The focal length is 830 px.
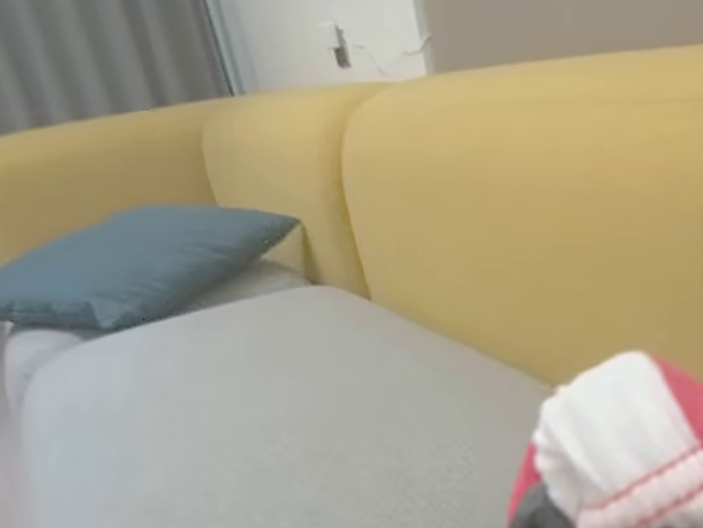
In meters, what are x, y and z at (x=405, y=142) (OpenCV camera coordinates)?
(0.086, -0.180, 1.334)

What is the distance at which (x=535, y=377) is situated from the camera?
1.06m

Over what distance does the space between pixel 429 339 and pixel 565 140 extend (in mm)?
395

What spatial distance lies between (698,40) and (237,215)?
1032mm

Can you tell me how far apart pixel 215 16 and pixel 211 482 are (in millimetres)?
2964

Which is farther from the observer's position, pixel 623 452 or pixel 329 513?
pixel 329 513

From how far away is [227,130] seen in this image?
2.45 meters

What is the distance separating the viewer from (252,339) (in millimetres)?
1312

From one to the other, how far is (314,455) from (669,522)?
2.549ft

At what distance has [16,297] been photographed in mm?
1730

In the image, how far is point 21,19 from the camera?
11.629ft

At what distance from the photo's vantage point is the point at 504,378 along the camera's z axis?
985 millimetres

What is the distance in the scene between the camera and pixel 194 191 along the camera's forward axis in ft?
9.29

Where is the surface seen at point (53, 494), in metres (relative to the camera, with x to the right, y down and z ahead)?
(-0.315, 0.251, 0.973)

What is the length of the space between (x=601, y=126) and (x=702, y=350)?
0.26 meters

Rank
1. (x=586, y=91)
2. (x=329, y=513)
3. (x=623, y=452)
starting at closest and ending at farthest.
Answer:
(x=623, y=452)
(x=329, y=513)
(x=586, y=91)

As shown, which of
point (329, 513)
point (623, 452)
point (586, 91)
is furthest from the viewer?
point (586, 91)

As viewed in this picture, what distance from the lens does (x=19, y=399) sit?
1.51 m

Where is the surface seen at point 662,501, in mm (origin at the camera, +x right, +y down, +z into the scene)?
(29, 22, 74)

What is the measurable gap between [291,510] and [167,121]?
7.370 ft

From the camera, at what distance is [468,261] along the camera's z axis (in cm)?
118.2

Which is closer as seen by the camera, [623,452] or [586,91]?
[623,452]
